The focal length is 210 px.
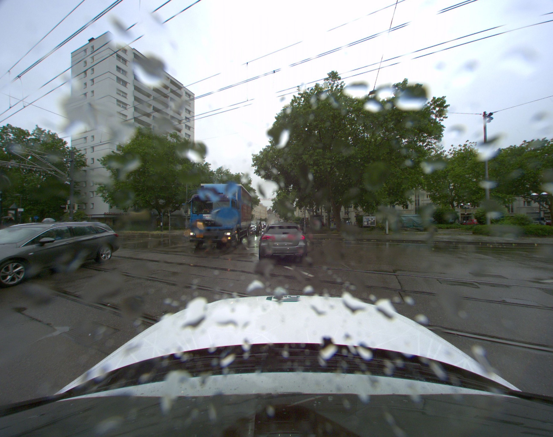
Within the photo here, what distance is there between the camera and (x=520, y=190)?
45503mm

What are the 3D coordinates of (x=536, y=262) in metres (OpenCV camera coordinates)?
(9.01, 1.59, 7.29)

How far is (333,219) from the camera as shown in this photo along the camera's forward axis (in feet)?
103

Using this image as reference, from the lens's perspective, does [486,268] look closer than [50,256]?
No

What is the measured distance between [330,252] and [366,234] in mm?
13700

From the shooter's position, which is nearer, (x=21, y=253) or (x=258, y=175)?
(x=21, y=253)

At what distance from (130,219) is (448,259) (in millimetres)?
63267

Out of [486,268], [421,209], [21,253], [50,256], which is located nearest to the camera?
[21,253]

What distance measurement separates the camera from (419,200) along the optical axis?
214ft

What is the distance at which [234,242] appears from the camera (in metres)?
11.0

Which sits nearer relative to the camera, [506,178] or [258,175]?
[258,175]

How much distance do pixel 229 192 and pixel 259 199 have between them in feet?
189

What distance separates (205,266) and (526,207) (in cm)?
8357

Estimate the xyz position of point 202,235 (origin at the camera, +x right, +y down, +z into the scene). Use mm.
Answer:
(-4082, 923, 10895)

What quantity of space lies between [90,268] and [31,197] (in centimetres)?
5607

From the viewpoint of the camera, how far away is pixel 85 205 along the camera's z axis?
5247 centimetres

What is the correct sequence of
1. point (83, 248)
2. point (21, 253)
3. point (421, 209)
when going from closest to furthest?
point (21, 253) → point (83, 248) → point (421, 209)

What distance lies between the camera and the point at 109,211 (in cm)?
4837

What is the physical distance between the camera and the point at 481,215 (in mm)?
25248

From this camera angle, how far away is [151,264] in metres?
7.10

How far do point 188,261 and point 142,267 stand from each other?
139 cm

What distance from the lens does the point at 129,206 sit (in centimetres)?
4411

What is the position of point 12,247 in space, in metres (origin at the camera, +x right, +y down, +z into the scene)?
(-6.58, 0.74, 5.09)
